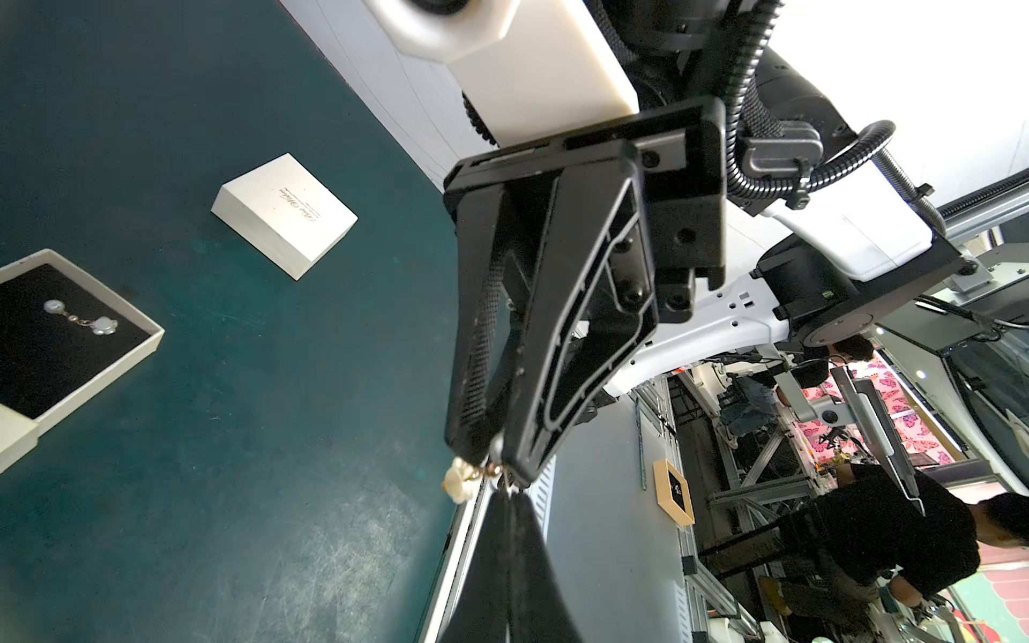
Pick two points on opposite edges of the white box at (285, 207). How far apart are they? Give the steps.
Actual size ≈ 9.4 cm
Edges: (252, 244), (314, 177)
Size in the image = √((314 − 252)² + (244 − 177)²) = 91 px
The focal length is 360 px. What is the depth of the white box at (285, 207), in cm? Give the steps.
Depth = focal length × actual size ÷ size in the image = 360 × 9.4 ÷ 91 = 37.2 cm
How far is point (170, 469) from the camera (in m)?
0.24
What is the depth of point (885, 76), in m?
0.50
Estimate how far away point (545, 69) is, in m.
0.10
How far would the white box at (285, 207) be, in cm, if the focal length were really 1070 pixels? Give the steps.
Depth = focal length × actual size ÷ size in the image = 1070 × 9.4 ÷ 91 = 110.5 cm
